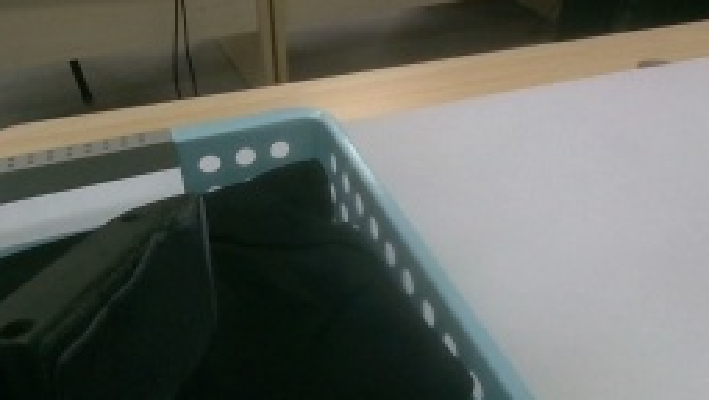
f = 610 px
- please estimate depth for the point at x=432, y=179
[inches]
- approximately 14.5 in
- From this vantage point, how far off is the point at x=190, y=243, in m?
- approximately 0.089 m
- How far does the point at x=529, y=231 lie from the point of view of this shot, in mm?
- approximately 331 mm
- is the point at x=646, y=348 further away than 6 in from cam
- yes
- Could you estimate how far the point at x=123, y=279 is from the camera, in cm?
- approximately 7.4 cm
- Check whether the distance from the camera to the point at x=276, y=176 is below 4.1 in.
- no
